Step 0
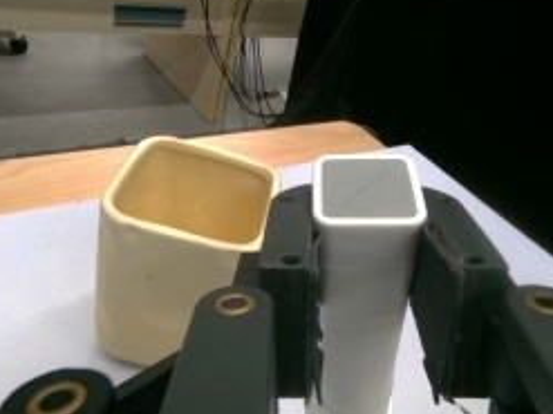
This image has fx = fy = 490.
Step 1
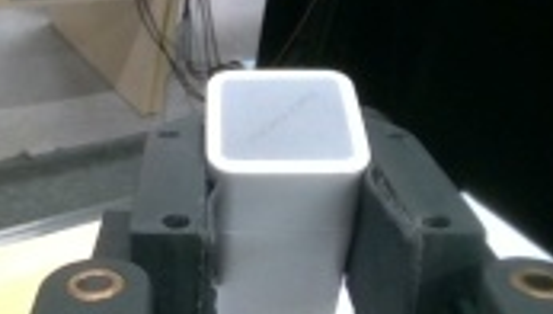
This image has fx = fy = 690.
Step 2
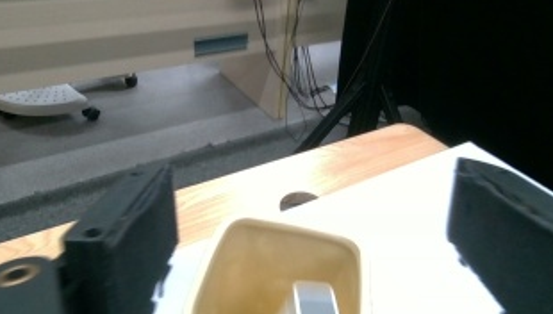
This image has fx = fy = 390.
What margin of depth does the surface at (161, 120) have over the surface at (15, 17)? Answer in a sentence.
Compared with the surface at (15, 17), the surface at (161, 120) is farther from the lens by 62.0 cm.
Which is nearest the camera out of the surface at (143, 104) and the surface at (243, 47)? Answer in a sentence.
In the comparison between the surface at (143, 104) and the surface at (243, 47), the closer to the camera is the surface at (243, 47).
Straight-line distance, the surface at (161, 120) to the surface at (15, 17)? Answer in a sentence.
The segment joining the surface at (161, 120) and the surface at (15, 17) has a length of 68.9 cm.
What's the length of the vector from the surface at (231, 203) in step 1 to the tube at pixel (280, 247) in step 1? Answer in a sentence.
In the real scene, the surface at (231, 203) in step 1 and the tube at pixel (280, 247) in step 1 are separated by 1.0 cm, point to point.
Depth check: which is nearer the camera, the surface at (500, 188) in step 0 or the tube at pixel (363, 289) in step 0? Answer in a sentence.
For the surface at (500, 188) in step 0 versus the tube at pixel (363, 289) in step 0, closer to the camera is the tube at pixel (363, 289) in step 0.
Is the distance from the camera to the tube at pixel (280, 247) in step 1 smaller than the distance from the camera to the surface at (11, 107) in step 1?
Yes.
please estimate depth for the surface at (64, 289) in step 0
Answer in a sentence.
In camera coordinates, the surface at (64, 289) in step 0 has a depth of 31.3 cm.
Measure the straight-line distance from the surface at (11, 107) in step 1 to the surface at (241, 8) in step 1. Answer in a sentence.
The surface at (11, 107) in step 1 and the surface at (241, 8) in step 1 are 62.3 cm apart.
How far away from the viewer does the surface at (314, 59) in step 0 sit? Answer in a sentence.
The depth of the surface at (314, 59) in step 0 is 143.7 cm.
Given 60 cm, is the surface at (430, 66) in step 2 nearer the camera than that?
No.
